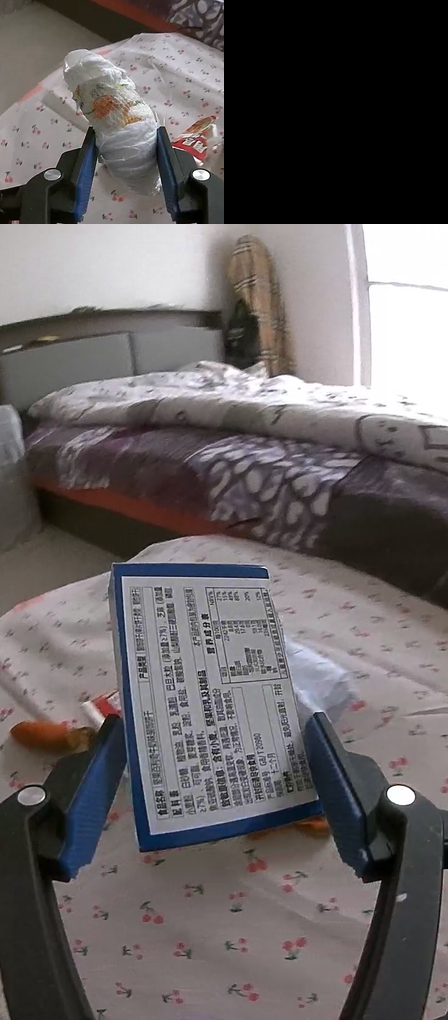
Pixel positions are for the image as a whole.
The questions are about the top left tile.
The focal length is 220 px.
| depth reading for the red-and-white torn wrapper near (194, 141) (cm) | 26.7 |
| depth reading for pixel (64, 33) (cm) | 95.9 |
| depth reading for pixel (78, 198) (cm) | 7.6 |
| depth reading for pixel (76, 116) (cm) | 34.2 |
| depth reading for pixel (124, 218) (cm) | 25.4 |
